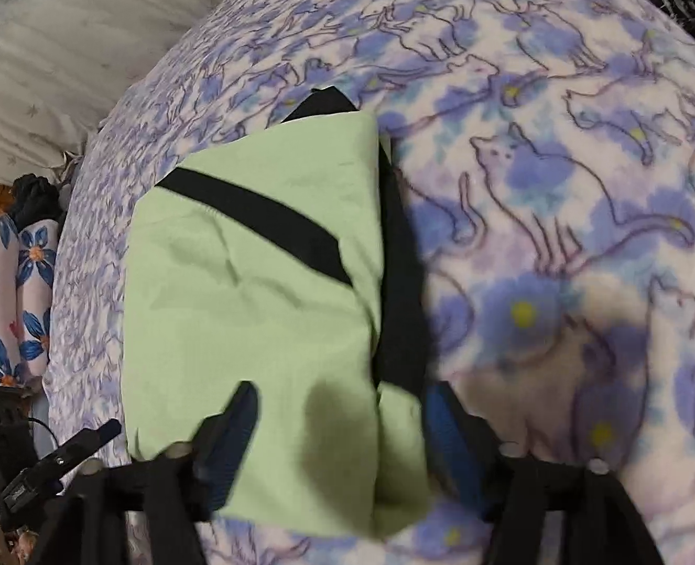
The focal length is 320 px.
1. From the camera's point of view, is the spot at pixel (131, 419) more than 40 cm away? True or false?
False.
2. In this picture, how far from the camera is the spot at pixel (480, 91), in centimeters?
18.9 cm.
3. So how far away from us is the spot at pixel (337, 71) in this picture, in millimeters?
274 mm.
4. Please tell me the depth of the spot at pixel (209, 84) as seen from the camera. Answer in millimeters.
424 mm.
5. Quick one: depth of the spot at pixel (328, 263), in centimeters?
18.4 cm.
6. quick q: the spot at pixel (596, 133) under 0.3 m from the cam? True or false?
True.
